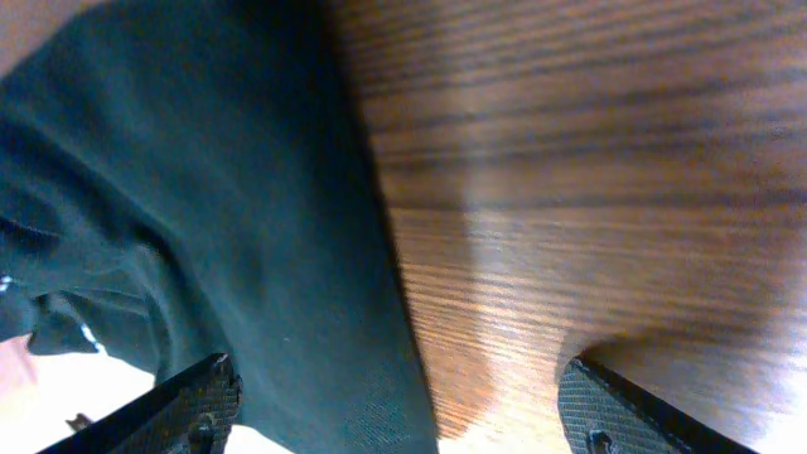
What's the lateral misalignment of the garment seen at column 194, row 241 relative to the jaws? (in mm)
left: 73

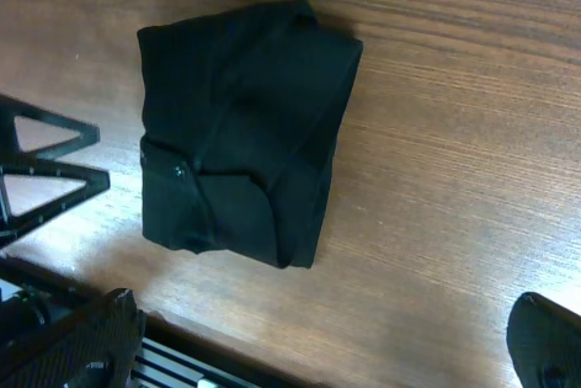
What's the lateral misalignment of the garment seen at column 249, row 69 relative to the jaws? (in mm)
left: 56

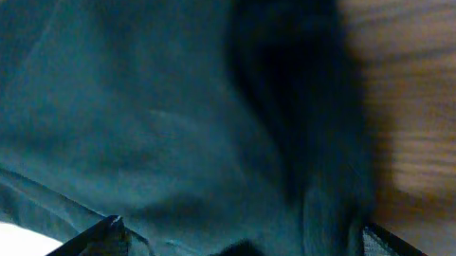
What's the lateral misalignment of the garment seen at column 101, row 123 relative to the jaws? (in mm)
left: 67

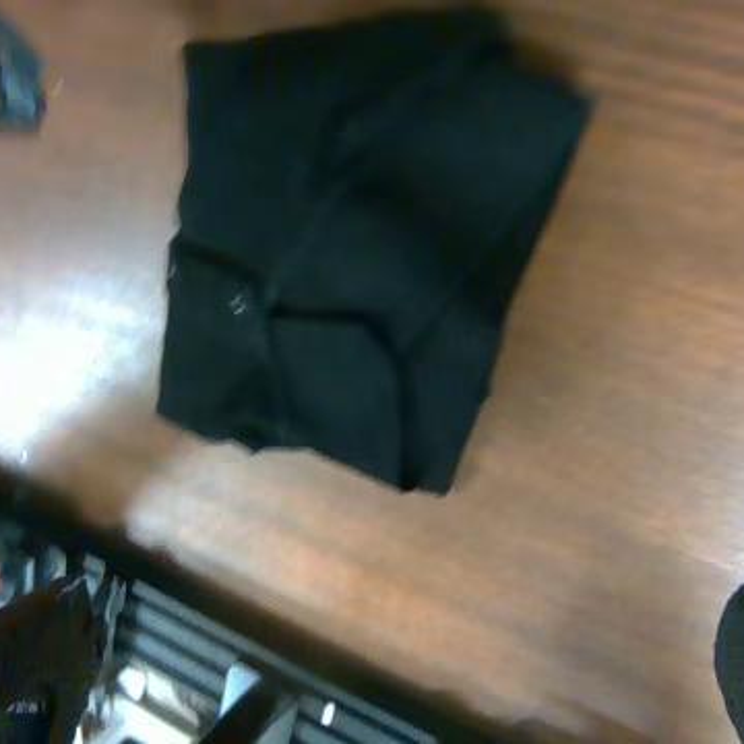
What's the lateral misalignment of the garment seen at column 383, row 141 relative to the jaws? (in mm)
left: 11

